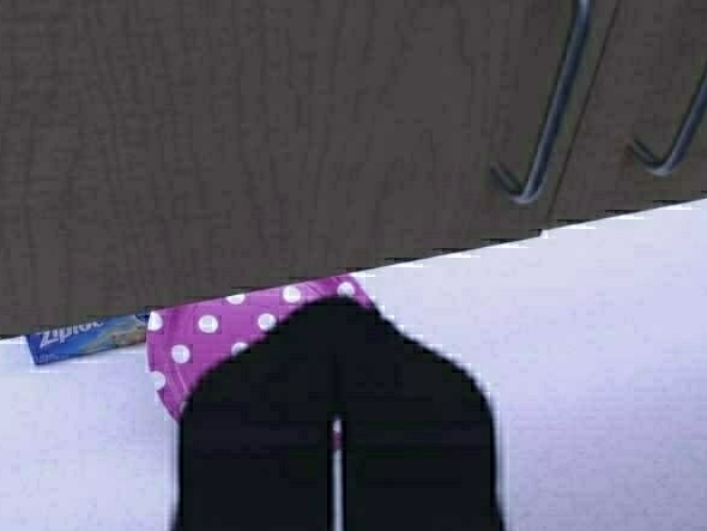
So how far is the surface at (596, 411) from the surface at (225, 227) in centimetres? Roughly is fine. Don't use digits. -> Forty-four centimetres
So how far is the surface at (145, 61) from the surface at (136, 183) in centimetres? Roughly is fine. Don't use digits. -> Five centimetres
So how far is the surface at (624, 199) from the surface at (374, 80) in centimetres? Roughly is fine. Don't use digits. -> Sixteen centimetres
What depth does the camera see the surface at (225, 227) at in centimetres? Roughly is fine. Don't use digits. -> Thirty-four centimetres
